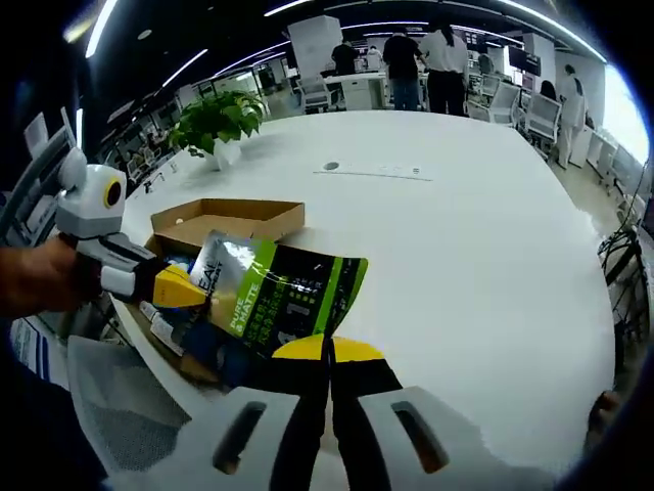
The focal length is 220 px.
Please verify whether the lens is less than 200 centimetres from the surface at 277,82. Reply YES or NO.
NO
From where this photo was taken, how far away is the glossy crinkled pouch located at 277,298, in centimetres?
13.7
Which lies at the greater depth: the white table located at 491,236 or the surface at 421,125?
surface at 421,125
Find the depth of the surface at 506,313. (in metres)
0.200
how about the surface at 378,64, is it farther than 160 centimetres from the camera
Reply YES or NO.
YES
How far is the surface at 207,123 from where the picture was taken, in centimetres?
55.5
